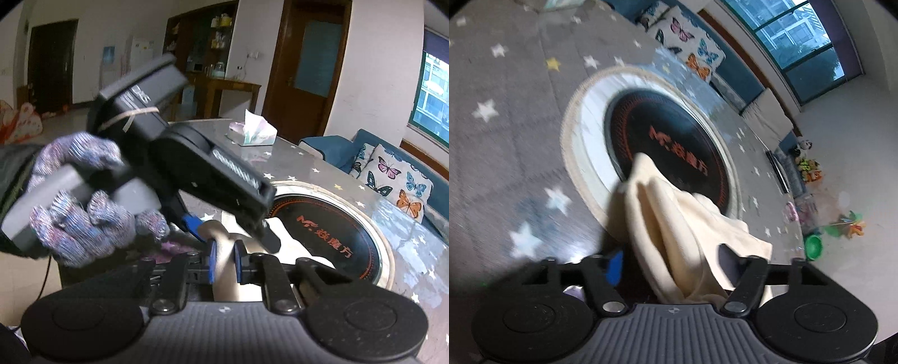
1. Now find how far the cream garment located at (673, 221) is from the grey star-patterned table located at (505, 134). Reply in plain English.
I get 15.8 centimeters.
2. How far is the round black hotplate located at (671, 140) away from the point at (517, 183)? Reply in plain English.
It's about 21.6 centimeters.
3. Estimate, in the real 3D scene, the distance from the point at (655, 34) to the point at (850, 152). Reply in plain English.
Around 236.7 centimeters.
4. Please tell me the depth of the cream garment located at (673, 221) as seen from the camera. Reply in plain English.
Looks like 14.5 centimeters.
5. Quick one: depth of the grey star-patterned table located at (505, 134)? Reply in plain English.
I'd say 12.5 centimeters.
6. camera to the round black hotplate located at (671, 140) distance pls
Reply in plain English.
It's roughly 29.4 centimeters from the lens.
